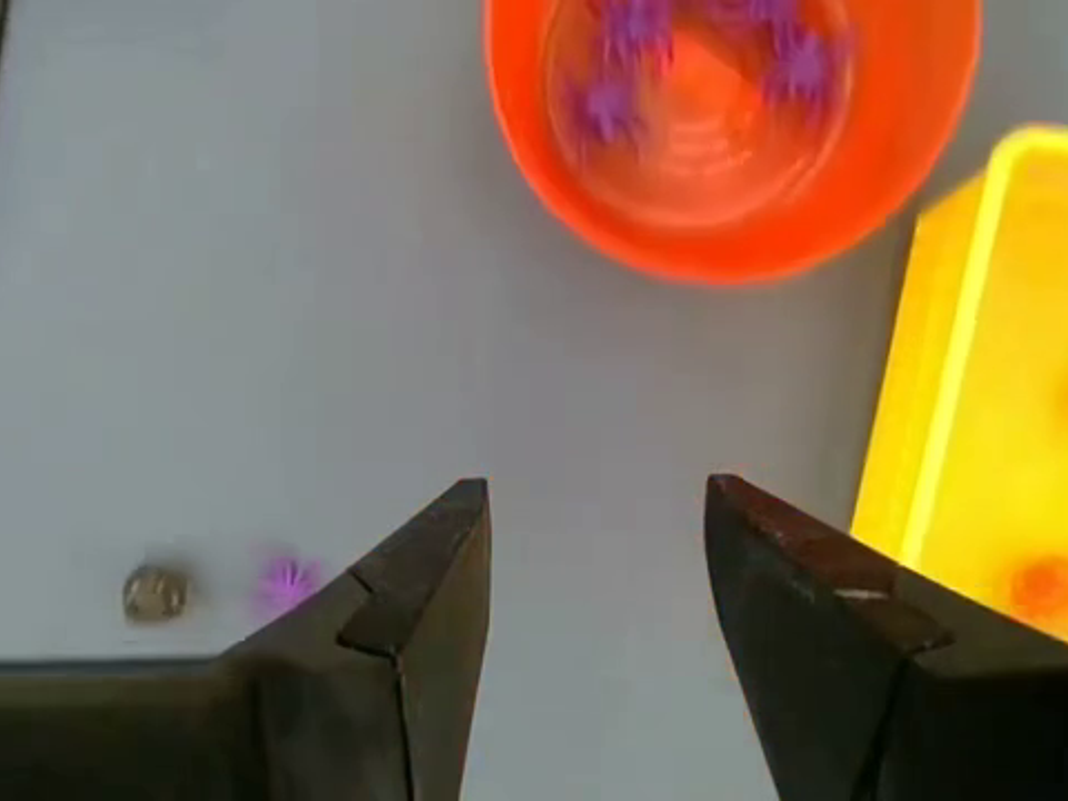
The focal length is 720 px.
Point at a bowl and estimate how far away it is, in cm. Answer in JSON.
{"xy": [730, 112], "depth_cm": 21.4}
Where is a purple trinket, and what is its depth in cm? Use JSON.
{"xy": [281, 584], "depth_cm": 24.5}
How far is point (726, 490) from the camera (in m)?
0.10
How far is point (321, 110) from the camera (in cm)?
22.0
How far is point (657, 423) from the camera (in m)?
0.23
